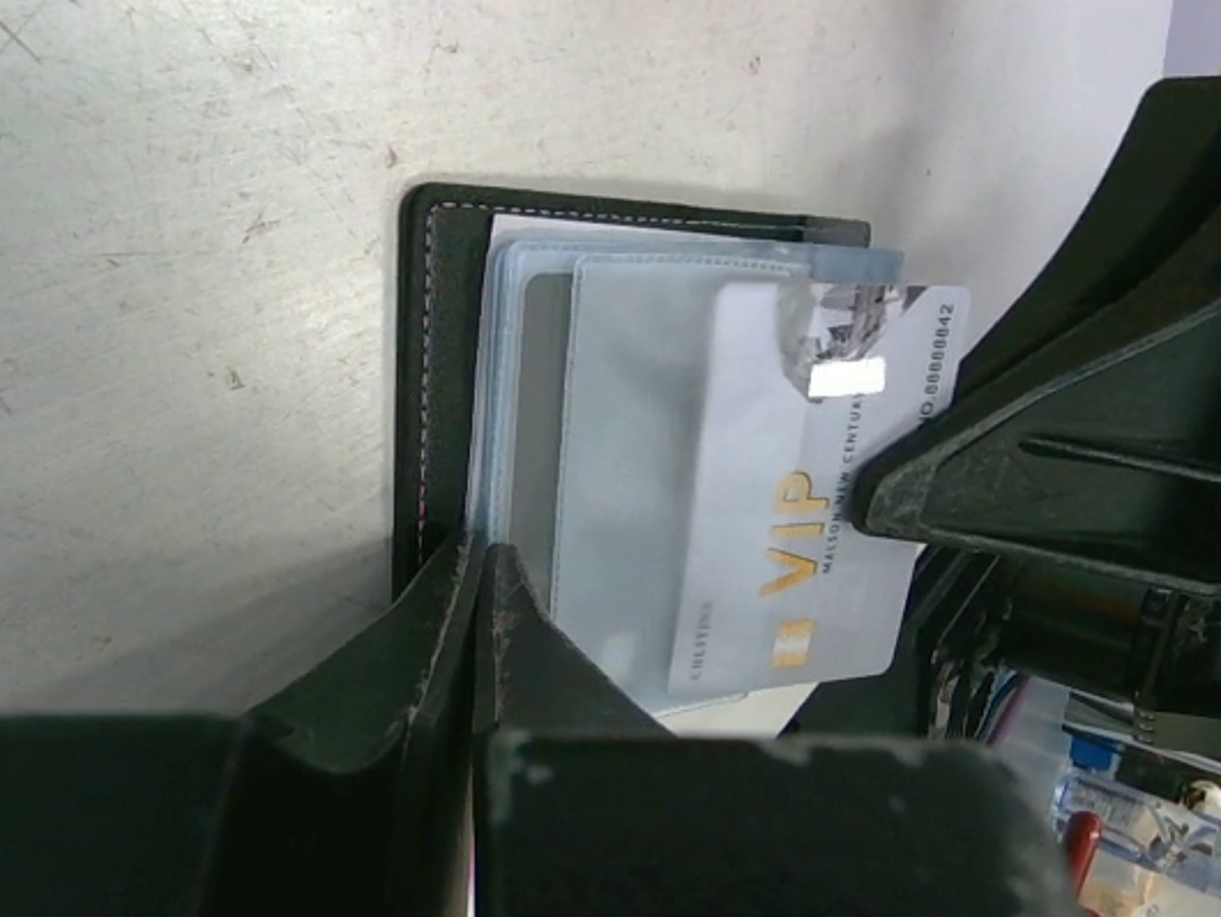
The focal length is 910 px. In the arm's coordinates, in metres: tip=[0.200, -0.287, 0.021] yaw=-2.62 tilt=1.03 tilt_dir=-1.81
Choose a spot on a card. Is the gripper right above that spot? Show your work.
Card: at (807, 480)
Where the gripper would land: (454, 550)
Gap right in the image ~ 0.063 m
Gap up in the image ~ 0.007 m
Image right, in the arm's axes = (cos(yaw), sin(yaw)) = (cos(-2.62), sin(-2.62)) = (-0.867, -0.498)
Image up, in the arm's axes = (-sin(yaw), cos(yaw)) = (0.498, -0.867)
Move = gap right * image right + gap up * image up = 0.063 * (-0.867, -0.498) + 0.007 * (0.498, -0.867) = (-0.051, -0.037) m
New position = tip + move = (0.200, -0.287) + (-0.051, -0.037) = (0.149, -0.324) m
Distance to move = sqrt((-0.051)**2 + (-0.037)**2) = 0.063 m
Lined up (within 0.02 m)? 0.063 >= 0.02, so no
